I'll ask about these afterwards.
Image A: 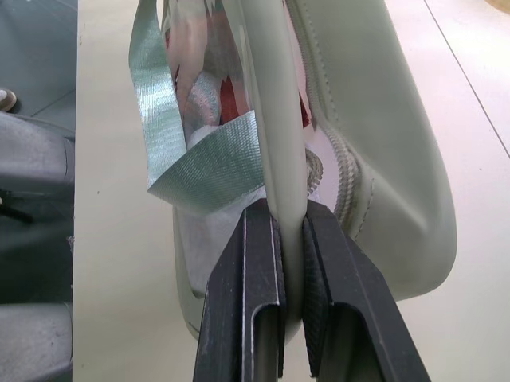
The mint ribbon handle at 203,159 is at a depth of 4 in.
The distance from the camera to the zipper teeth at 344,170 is 4 in.
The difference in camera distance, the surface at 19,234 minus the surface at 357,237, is 28 in.
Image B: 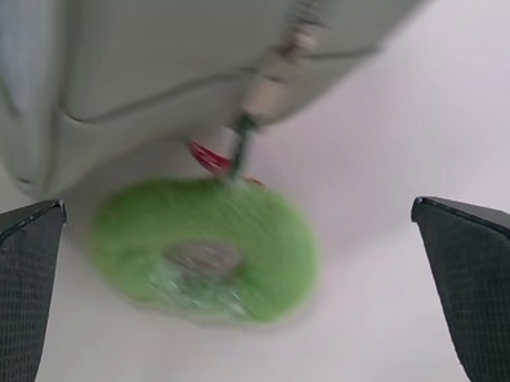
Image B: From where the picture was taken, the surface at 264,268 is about 7 in away.
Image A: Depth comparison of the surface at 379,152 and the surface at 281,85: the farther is the surface at 379,152.
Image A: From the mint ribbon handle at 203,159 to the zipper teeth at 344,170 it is 2 in.
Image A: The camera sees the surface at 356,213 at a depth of 4 in.
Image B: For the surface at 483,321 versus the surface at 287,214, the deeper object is the surface at 287,214.
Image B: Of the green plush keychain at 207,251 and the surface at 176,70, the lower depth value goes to the surface at 176,70.
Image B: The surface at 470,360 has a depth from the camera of 3 in.
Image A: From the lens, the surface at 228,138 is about 4 in away.
